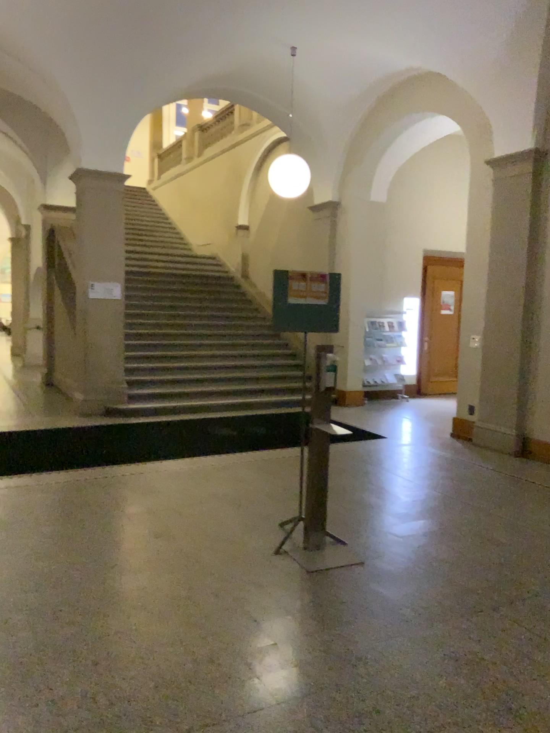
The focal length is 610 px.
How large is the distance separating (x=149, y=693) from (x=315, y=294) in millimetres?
2492

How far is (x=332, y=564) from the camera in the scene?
3.72m

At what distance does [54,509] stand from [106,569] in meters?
1.19

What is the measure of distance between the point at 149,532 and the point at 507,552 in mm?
2377

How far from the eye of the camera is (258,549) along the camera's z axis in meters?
3.93

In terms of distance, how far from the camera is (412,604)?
10.7 feet

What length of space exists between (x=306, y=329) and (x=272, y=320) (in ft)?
0.77

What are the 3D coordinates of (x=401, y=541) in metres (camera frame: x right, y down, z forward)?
(0.86, 1.23, 4.11)

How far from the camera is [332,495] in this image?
196 inches

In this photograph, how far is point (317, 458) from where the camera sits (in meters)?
3.85

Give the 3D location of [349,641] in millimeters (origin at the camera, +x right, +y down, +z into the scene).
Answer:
(358, 1340, 2893)

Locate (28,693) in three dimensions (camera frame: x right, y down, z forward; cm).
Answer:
(-98, 134, 245)

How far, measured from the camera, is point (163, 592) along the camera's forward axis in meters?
3.30

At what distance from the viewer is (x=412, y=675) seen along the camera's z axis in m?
2.64

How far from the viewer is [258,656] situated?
276 centimetres

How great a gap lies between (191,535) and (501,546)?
2073 millimetres

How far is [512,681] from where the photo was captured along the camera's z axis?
103 inches
